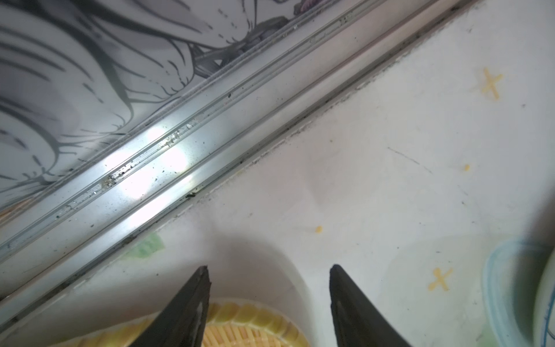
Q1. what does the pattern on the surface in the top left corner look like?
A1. it has curved, leaf- or petal-like shapes in grey and white with dark lines.

Q2. Depth reading at the point at (78, 275)?
A2. 4.7 in

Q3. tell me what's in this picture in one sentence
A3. two black gripper fingers are over a pale surface with a woven tan item at the bottom, a shiny metal track running diagonally, a grey and white patterned surface behind it, and a light blue rounded object at the right edge.

Q4. Less than 12 in between the lens and the aluminium frame rail near (180, 150)? Write 1 for yes and 0 for no.
A4. 1

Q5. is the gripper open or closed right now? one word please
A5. open

Q6. Estimate the real-world distance between the aluminium frame rail near (180, 150) and the point at (414, 187).
A6. 6.6 in

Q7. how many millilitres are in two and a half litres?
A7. 2,500 millilitres

